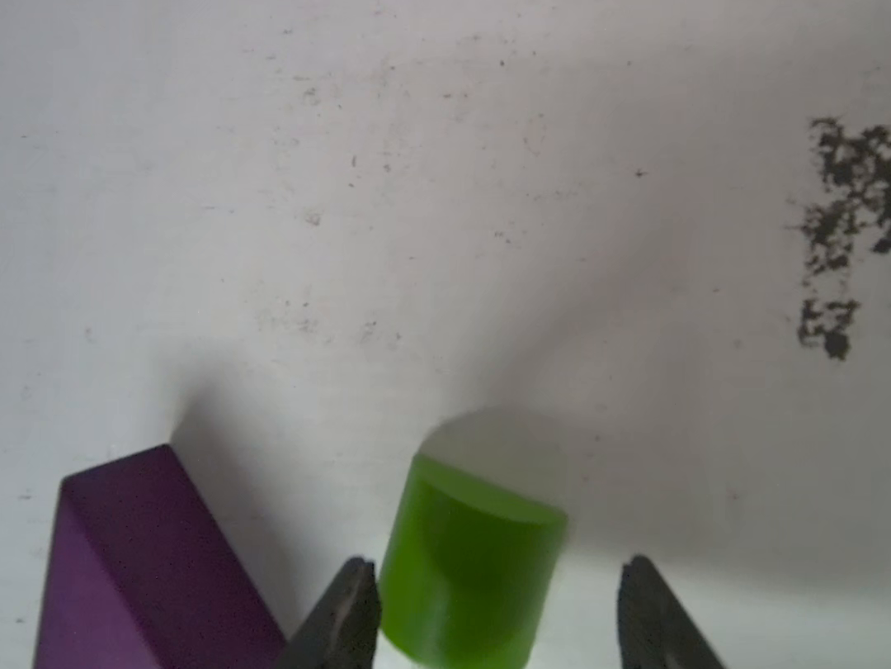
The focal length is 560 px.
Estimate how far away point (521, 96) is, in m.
0.129
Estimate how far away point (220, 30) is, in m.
0.139
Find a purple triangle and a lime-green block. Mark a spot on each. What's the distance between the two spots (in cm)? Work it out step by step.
Purple triangle: pixel (136, 578), depth ~ 10.5 cm
Lime-green block: pixel (468, 605), depth ~ 10.6 cm
Difference across the image ~ 6.3 cm
Depth difference = 10.6 - 10.5 = 0.1 cm
Distance = sqrt(difference across the image**2 + depth difference**2) = sqrt(6.3**2 + 0.1**2) = 6.3 cm
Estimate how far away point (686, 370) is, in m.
0.121
